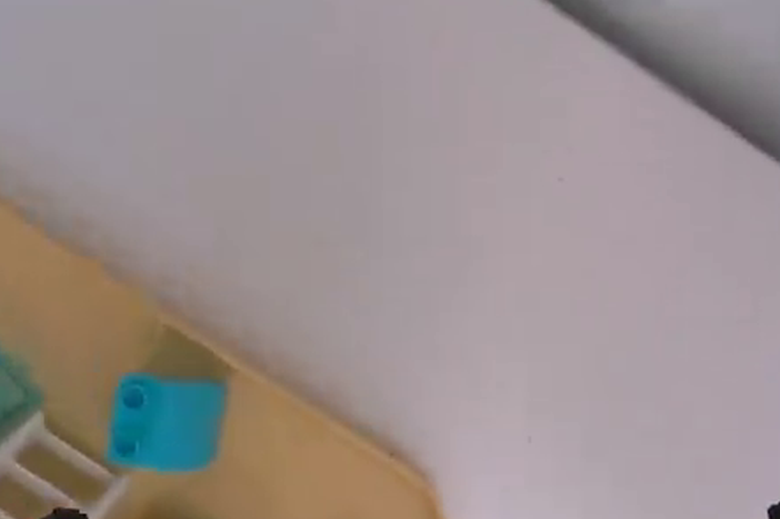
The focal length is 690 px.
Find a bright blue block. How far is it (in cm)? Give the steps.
Pixel: (168, 422)
Edge pixels: (111, 418), (220, 429)
Span in pixels = sqrt((220 - 111)^2 + (429 - 418)^2) = 110 px
True span ≈ 4.0 cm
Depth = focal length * true span / span in pixels = 690 * 4.0 / 110 = 25.1 cm
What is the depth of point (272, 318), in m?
0.281
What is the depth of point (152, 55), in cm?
28.4
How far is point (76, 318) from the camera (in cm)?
27.1
